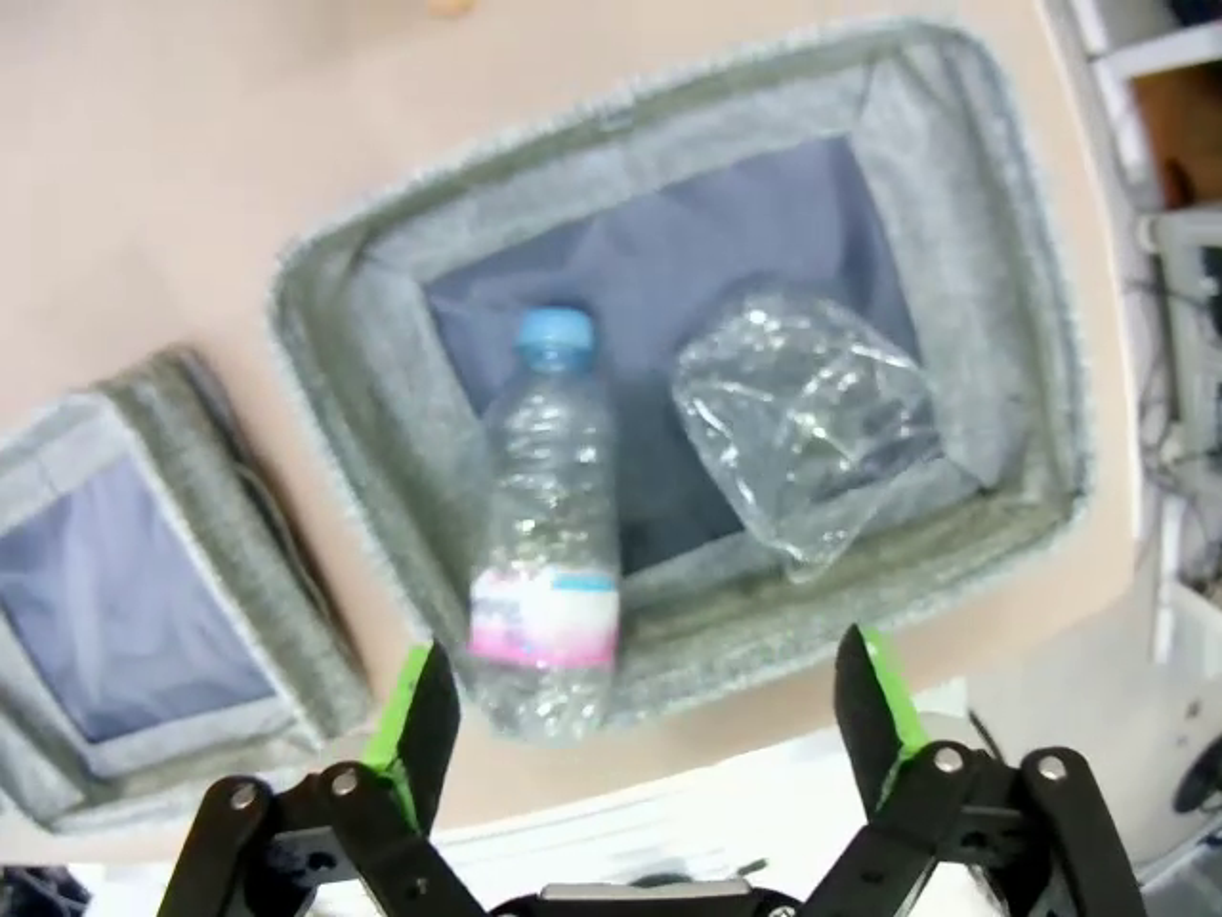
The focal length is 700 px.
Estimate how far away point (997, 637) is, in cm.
36.3
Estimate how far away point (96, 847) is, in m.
0.41
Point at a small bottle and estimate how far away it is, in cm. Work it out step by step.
Position in the image: (545, 591)
Edge pixels: (540, 739), (554, 308)
Span in the image = √((554 - 540)² + (739 - 308)²) = 431 px
Physical span ≈ 17.6 cm
Distance = focal length · physical span / span in the image = 700 · 17.6 / 431 = 28.6 cm
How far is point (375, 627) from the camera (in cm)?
34.7
